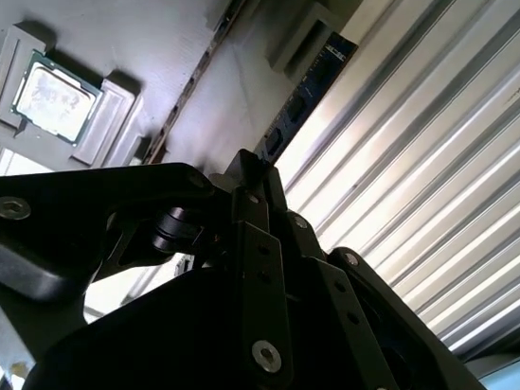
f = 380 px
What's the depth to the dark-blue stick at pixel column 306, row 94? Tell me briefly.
I'd estimate 0.132 m.
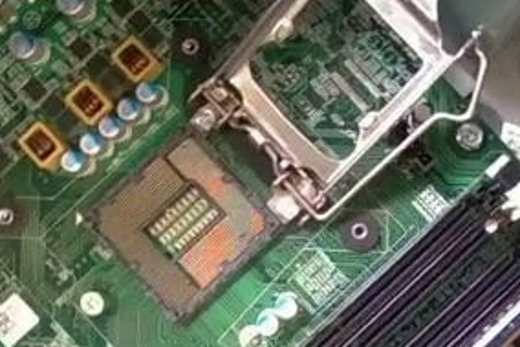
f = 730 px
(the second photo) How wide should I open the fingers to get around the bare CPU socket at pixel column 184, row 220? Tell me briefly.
Best guess: 0.039 m.
